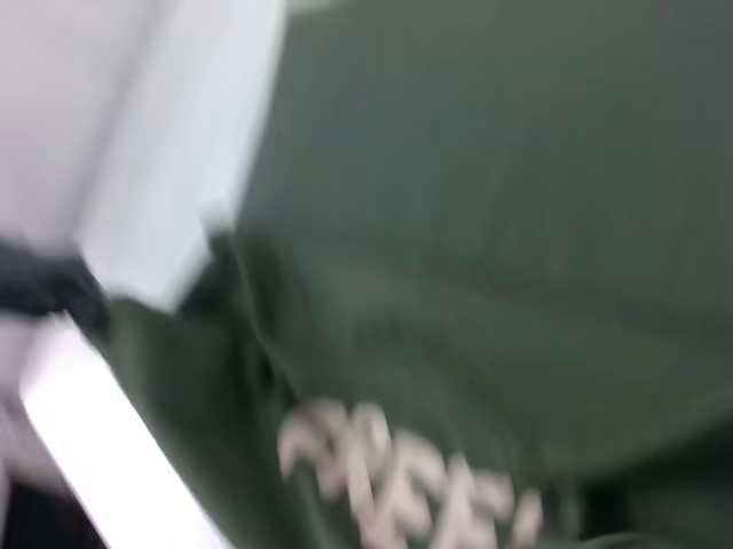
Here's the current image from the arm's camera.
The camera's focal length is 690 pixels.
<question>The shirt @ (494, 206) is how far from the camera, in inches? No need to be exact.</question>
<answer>15 inches</answer>
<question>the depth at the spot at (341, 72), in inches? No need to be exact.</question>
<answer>20 inches</answer>
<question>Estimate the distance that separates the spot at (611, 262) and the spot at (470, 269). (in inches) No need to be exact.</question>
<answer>3 inches</answer>
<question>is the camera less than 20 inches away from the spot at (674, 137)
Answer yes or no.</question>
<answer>yes</answer>
